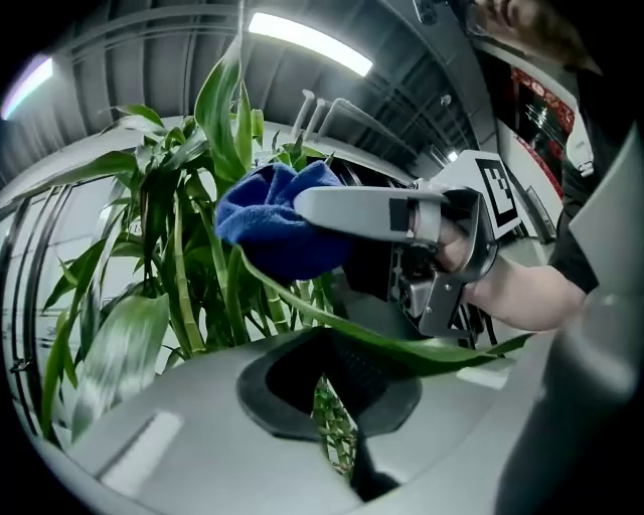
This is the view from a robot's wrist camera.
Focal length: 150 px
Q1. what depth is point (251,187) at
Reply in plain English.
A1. Somewhere near 11.5cm.

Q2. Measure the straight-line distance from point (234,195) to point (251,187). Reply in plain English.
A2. Approximately 1.5cm.

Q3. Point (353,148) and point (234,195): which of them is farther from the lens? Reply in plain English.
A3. Farther: point (353,148)

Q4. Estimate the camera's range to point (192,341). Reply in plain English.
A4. Roughly 11.7cm.

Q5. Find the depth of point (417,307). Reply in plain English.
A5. It's roughly 11.8cm from the lens.

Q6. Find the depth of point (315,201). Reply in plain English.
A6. Looks like 11.1cm.

